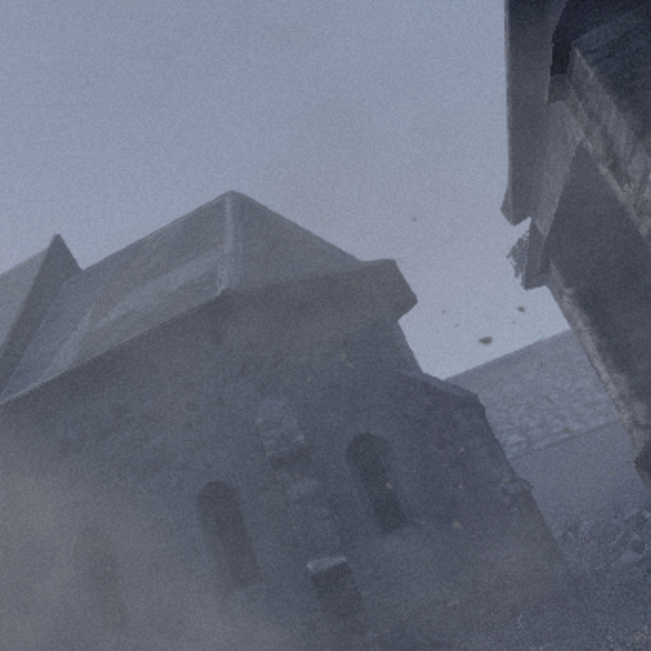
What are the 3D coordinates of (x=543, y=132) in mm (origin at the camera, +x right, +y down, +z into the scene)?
(3082, -2804, 9138)

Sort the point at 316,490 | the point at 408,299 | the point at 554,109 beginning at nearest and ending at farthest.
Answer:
the point at 554,109
the point at 316,490
the point at 408,299

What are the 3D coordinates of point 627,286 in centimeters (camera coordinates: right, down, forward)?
(340, -46, 744)

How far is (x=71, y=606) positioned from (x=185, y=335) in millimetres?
5742

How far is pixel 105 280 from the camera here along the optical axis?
16021 mm

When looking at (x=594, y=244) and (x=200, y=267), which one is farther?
(x=200, y=267)

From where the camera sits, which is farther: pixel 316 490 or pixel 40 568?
pixel 40 568

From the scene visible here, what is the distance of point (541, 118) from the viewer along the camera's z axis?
29.3ft

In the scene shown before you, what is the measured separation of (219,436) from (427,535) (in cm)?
422

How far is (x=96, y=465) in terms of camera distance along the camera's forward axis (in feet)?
39.8

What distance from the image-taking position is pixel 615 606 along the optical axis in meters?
9.57

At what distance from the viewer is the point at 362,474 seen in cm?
1174

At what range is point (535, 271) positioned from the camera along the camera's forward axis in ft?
60.4

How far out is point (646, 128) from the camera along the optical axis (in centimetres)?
348

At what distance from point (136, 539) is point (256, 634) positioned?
289cm

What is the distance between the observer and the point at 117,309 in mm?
13995

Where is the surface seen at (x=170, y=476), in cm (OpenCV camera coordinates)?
(-307, 293, 1166)

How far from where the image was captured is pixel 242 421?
11490 millimetres

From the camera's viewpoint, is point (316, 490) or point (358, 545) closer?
point (316, 490)

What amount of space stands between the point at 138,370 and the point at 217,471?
2750 mm

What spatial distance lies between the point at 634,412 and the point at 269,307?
7036 millimetres

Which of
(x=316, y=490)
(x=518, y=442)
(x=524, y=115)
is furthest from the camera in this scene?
(x=518, y=442)

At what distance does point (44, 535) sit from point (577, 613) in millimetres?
9784
